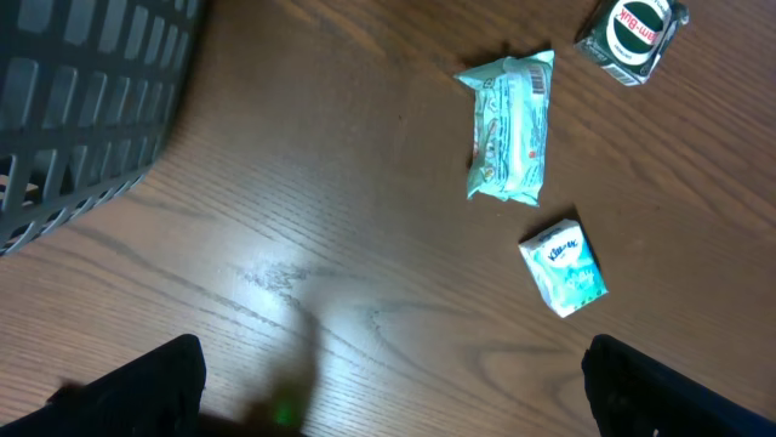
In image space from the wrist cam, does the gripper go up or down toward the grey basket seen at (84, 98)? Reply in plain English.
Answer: Move the hand up.
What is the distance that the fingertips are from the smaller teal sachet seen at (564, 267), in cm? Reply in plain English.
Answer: I'd put it at 28.8 centimetres.
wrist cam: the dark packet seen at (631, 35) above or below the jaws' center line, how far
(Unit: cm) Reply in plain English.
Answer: About 6.7 centimetres up.
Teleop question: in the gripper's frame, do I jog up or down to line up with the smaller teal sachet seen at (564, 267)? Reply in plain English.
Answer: It's down.
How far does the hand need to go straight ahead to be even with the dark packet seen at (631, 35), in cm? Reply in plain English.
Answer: About 26.9 centimetres, forward only.
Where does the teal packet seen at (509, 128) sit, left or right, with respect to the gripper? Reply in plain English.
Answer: Easy: right.
